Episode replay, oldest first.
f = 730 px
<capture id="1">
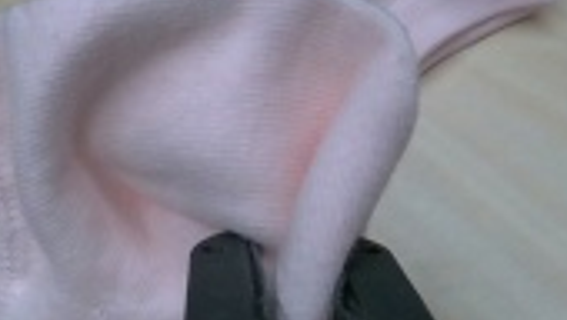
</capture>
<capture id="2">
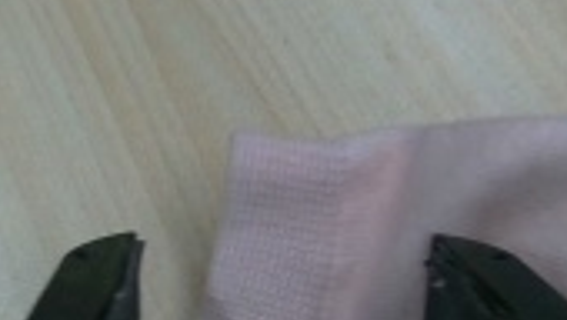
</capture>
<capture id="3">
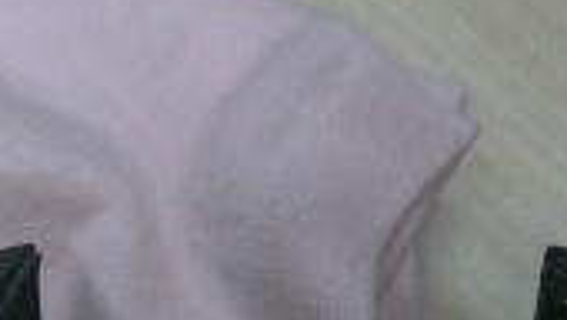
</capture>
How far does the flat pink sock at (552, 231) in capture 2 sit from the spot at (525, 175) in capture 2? It comes to 0.9 centimetres.
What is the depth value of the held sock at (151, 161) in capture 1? Its depth is about 9.9 centimetres.
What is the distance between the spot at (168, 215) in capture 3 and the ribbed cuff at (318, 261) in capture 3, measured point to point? My estimate is 2.6 centimetres.
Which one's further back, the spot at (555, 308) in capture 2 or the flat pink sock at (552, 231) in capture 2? The flat pink sock at (552, 231) in capture 2 is deeper.
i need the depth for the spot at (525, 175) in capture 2 About 10.4 centimetres.
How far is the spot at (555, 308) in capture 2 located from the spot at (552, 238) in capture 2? They're about 2.7 centimetres apart.
